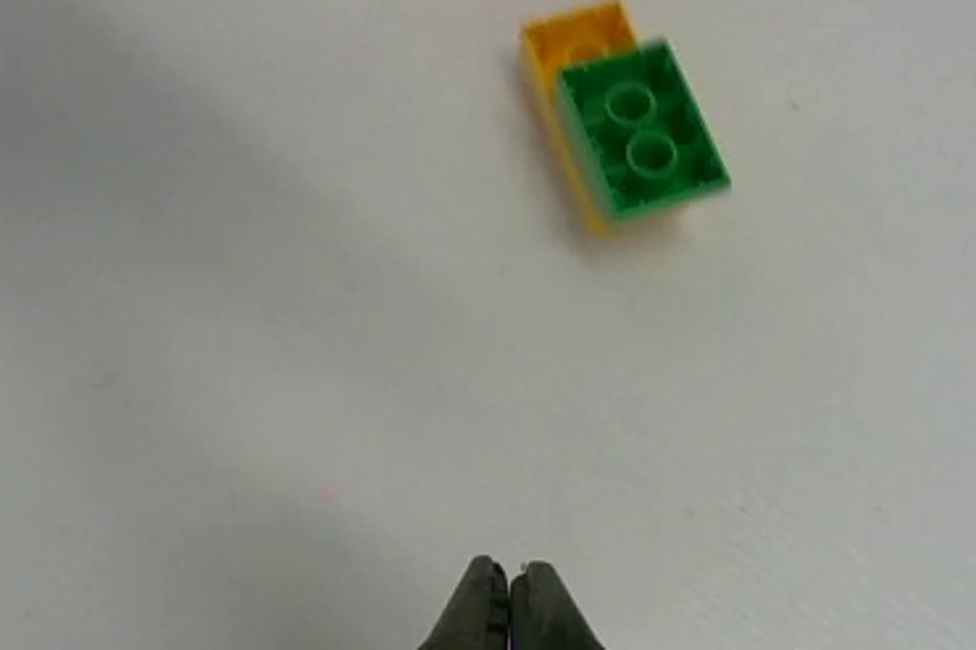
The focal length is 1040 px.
(1) Tell me the width of the blocky green lego in the real world. Use centimeters. Answer in JSON.
Solution: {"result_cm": 3.8}
(2) Find the depth of the blocky green lego. Use centimeters. Answer in JSON.
Solution: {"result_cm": 29.9}
